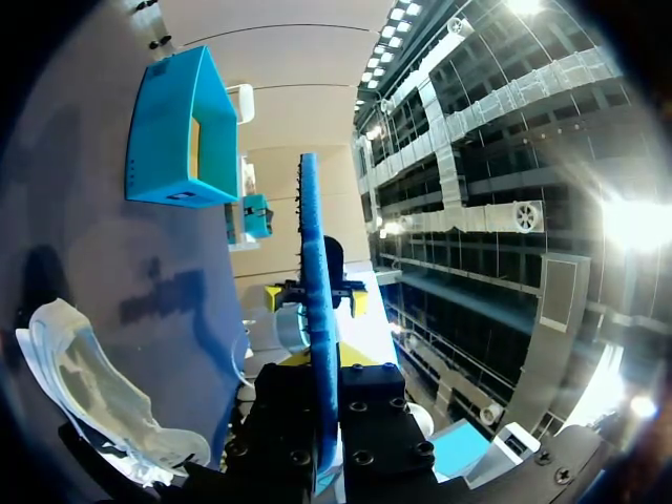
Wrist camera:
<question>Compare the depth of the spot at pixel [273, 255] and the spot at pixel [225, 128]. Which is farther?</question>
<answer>I'd go with the spot at pixel [273, 255].</answer>
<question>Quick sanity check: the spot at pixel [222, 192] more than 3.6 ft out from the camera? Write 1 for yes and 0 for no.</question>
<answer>0</answer>
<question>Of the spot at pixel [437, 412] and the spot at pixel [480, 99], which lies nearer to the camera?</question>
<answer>Going with the spot at pixel [480, 99].</answer>
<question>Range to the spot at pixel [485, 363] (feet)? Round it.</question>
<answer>Approximately 12 ft.</answer>
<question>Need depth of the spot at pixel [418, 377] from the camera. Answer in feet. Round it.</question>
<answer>About 19 ft.</answer>
